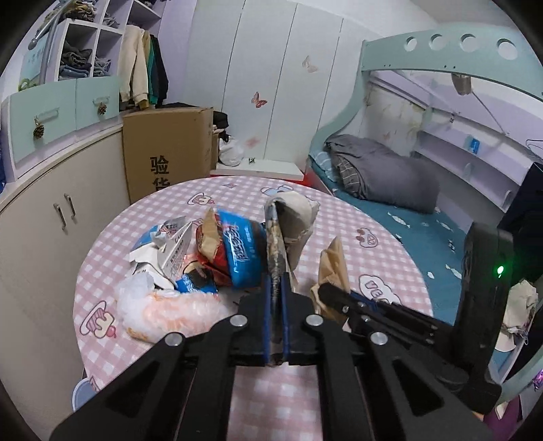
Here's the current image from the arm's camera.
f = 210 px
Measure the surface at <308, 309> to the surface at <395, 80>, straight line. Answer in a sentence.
Measured point to point, the surface at <308, 309> and the surface at <395, 80> are 210 cm apart.
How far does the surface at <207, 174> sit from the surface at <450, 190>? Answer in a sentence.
The distance of the surface at <450, 190> from the surface at <207, 174> is about 198 cm.
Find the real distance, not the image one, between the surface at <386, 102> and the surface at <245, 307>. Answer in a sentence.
The Euclidean distance from the surface at <386, 102> to the surface at <245, 307> measures 209 cm.
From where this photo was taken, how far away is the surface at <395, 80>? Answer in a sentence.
The surface at <395, 80> sits 129 cm from the camera.
